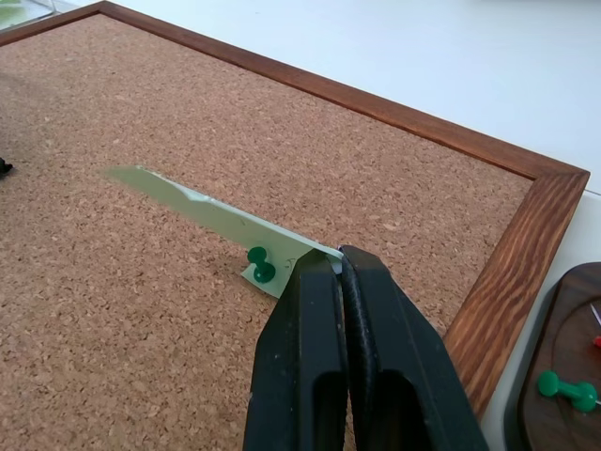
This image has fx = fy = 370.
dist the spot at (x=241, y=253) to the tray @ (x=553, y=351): 11cm
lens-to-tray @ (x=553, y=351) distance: 12cm
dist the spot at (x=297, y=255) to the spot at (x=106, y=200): 10cm
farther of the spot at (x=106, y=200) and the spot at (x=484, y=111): the spot at (x=484, y=111)
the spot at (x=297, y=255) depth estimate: 11cm
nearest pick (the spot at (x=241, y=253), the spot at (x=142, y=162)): the spot at (x=241, y=253)
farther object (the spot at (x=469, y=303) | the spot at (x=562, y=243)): the spot at (x=562, y=243)
